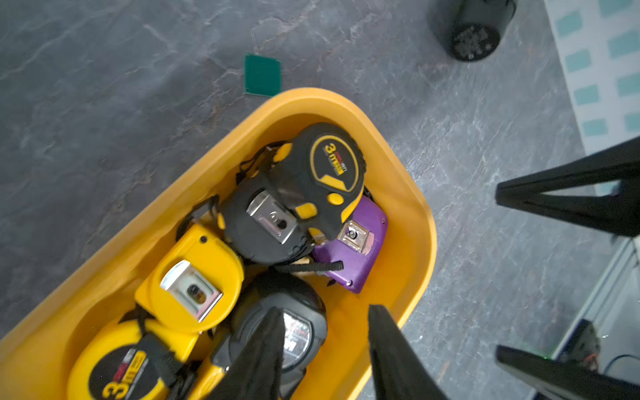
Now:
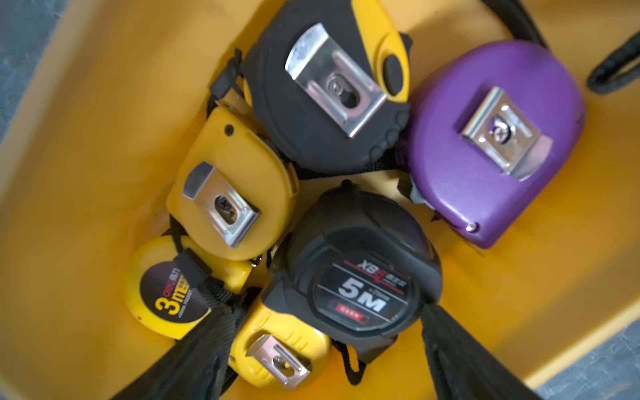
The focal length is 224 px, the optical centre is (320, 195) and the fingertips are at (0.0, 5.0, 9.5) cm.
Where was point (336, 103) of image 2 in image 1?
[274, 226]
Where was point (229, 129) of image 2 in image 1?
[204, 238]
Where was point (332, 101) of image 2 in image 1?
[272, 225]
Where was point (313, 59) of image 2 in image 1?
[262, 206]
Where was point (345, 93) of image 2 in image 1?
[278, 221]
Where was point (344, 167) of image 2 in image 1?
[278, 259]
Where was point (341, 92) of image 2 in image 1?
[276, 220]
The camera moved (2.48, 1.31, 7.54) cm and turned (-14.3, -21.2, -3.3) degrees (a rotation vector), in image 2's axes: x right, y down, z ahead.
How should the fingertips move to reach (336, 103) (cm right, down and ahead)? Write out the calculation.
In image 1: (274, 226)
Lens distortion: small, but non-square pixels can throw off triangulation
Estimated depth: about 8.2 cm
Right of the camera: about 0.6 cm
Down from the camera: about -3.2 cm
From the fingertips = (right, down, depth) - fingertips = (0.6, -3.2, 8.2) - (0.0, 5.0, 9.5) = (0.6, -8.2, -1.3) cm
Would the fingertips close on that exact spot? no
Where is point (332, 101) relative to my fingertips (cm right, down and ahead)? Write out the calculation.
In image 1: (272, 225)
Lens distortion: small, but non-square pixels can throw off triangulation
Estimated depth: about 8.2 cm
Right of the camera: about 0.4 cm
Down from the camera: about -3.2 cm
From the fingertips = (right, down, depth) - fingertips = (0.4, -3.2, 8.2) - (0.0, 5.0, 9.5) = (0.4, -8.2, -1.3) cm
Would the fingertips close on that exact spot? no
